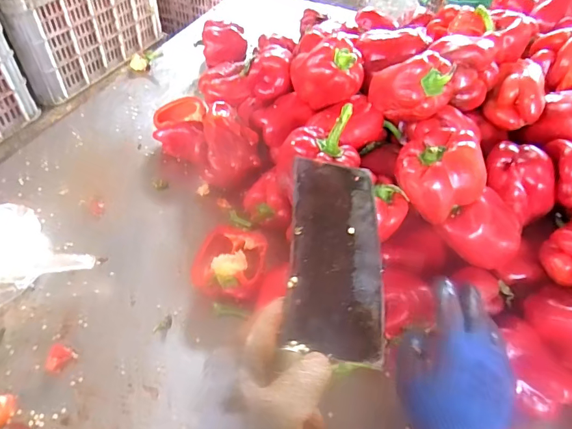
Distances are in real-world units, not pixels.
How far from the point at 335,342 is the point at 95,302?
1.091ft

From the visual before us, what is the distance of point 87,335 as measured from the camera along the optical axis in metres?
0.481

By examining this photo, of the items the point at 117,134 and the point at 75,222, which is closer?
the point at 75,222

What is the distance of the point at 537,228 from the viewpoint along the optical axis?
1.780 feet

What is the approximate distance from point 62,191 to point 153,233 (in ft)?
0.560

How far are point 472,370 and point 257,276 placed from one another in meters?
0.250

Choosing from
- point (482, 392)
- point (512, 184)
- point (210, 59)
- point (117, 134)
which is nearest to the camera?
point (482, 392)

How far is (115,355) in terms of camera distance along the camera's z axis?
1.526ft

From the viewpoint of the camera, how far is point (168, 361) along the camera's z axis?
0.470m

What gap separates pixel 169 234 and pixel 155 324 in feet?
0.441

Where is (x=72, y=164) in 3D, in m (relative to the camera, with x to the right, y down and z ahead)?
(-0.342, -0.081, 0.668)

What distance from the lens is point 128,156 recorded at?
68.2 centimetres

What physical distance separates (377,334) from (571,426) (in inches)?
12.79

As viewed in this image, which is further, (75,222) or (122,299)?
(75,222)

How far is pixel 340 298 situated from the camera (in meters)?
0.334

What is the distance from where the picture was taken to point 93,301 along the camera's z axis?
0.511 m

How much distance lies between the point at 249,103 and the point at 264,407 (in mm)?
552

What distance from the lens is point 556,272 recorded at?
472 mm

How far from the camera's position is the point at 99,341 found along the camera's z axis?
0.476m

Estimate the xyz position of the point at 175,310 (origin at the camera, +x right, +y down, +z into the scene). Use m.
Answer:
(-0.133, 0.116, 0.505)

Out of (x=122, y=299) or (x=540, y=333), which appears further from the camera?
(x=122, y=299)

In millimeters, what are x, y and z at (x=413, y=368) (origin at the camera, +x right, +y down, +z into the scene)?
(112, 135, 365)

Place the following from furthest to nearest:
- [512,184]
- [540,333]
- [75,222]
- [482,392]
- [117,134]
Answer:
1. [117,134]
2. [75,222]
3. [512,184]
4. [540,333]
5. [482,392]
